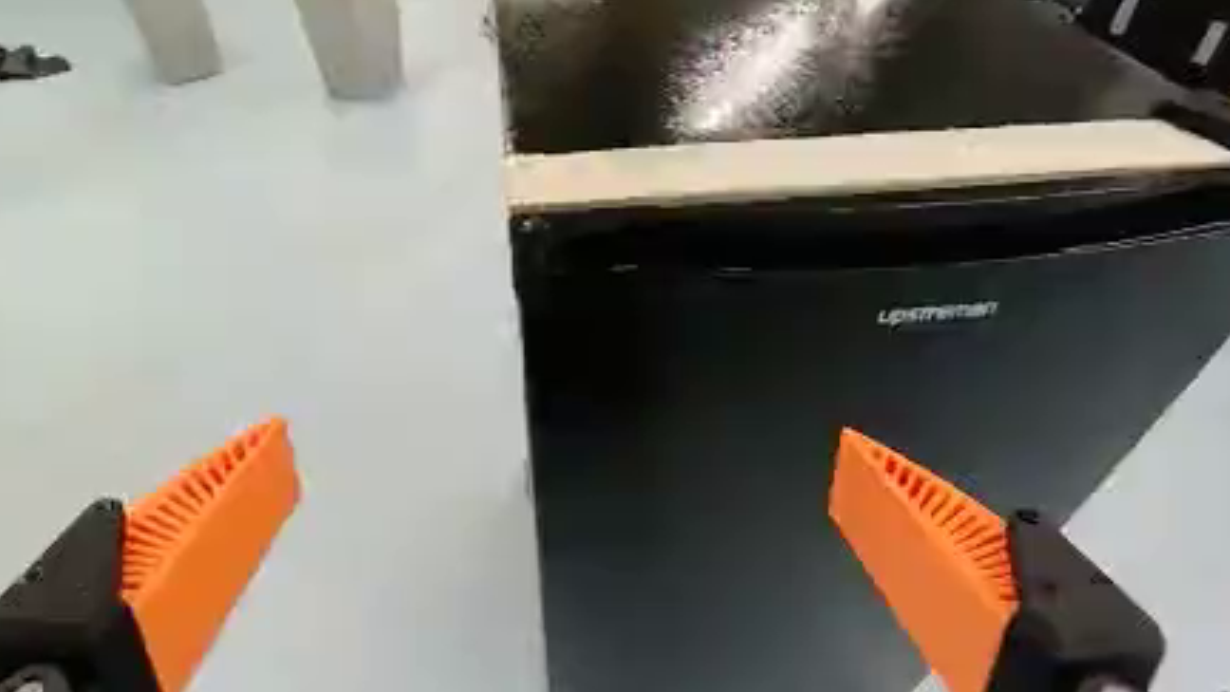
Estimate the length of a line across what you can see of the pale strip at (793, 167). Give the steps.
Real size ≈ 42.5 cm
Edge pixels: (505, 184), (1213, 144)
Size in the image = √((1213 - 505)² + (184 - 144)²) = 709 px
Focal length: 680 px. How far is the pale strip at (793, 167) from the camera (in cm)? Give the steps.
Distance = focal length · real size / size in the image = 680 · 42.5 / 709 = 40.8 cm
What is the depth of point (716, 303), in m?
0.371
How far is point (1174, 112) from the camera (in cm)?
43.0
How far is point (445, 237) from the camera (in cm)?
170.4
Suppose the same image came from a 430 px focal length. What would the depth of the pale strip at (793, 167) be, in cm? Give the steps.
Distance = focal length · real size / size in the image = 430 · 42.5 / 709 = 25.8 cm
